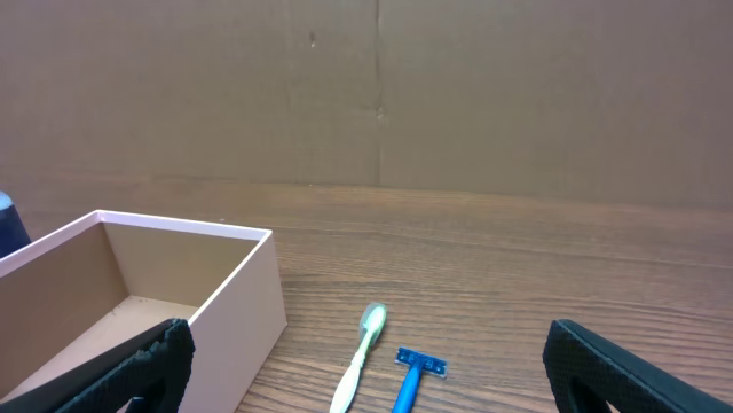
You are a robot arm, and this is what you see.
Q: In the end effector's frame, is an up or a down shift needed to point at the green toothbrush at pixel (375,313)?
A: Down.
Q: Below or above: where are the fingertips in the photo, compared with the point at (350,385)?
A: Above.
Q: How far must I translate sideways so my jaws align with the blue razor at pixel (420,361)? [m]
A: Right 0.046 m.
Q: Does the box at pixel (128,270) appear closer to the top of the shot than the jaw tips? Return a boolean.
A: True.
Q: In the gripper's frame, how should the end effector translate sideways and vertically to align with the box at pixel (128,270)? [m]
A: Left 0.244 m, down 0.148 m.
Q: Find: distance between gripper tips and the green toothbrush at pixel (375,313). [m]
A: 0.251 m.
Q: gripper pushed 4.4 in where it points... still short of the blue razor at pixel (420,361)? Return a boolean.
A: True
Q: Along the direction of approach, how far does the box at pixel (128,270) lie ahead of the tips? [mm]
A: 245 mm.
